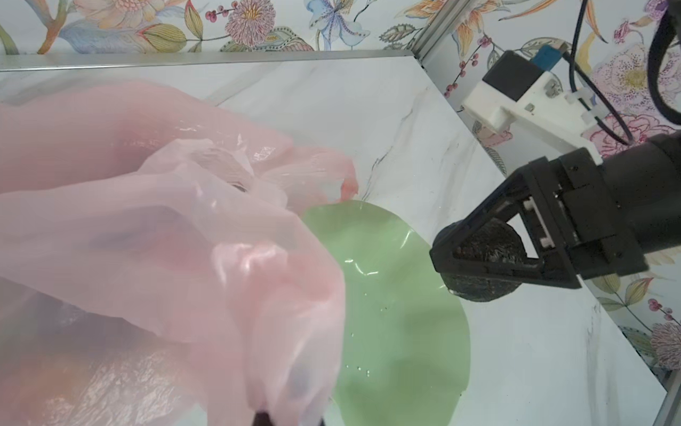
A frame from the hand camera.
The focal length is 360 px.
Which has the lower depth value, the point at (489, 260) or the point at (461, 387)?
the point at (489, 260)
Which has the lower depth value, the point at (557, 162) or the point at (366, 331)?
the point at (557, 162)
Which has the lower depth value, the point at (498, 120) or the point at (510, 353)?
the point at (498, 120)
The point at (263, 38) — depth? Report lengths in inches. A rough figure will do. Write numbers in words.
twenty-four inches
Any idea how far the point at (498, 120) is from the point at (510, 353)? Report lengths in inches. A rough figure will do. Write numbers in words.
fifteen inches
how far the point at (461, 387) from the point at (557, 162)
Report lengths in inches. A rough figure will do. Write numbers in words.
ten inches
